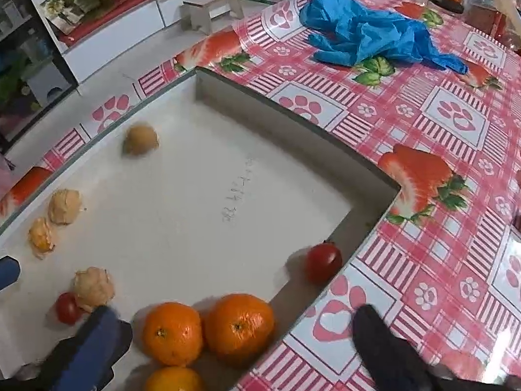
the red tomato at (324, 258) span across:
3 cm.
which nearer the red tomato at (324, 258) vs the white tray:
The red tomato.
dist the white tray at (245, 185) to the red tomato at (324, 258):
9 cm.
